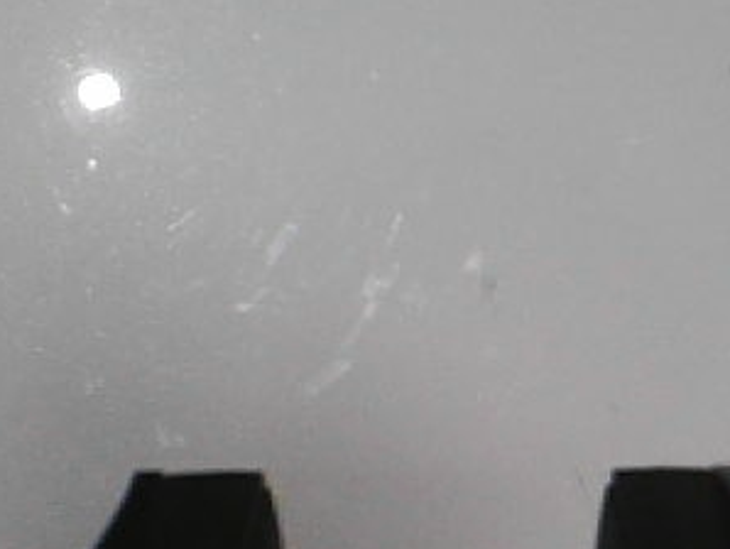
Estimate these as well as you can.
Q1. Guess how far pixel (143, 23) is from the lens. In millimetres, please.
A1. 356 mm, roughly.

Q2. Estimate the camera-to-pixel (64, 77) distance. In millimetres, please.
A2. 347 mm, roughly.

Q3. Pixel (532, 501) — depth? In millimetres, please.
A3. Around 303 mm.

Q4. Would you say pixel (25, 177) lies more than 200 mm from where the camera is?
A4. Yes.

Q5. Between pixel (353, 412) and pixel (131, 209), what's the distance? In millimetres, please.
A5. Roughly 84 mm.

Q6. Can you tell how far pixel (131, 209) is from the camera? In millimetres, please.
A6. Close to 331 mm.

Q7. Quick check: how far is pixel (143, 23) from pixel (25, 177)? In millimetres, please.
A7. My estimate is 59 mm.

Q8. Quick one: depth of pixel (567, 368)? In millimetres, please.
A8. About 317 mm from the camera.

